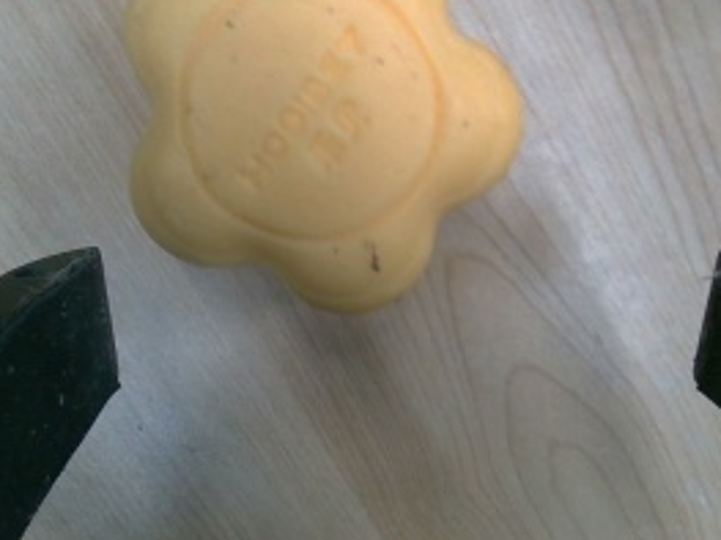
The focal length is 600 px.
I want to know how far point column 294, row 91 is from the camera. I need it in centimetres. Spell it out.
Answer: eight centimetres
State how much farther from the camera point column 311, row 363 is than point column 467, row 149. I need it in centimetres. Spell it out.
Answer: five centimetres
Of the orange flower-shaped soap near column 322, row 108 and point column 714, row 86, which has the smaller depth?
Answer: the orange flower-shaped soap near column 322, row 108
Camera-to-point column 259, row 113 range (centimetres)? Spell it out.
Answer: eight centimetres
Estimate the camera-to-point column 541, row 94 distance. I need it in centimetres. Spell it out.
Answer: twelve centimetres
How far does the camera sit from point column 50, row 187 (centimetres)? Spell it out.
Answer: twelve centimetres
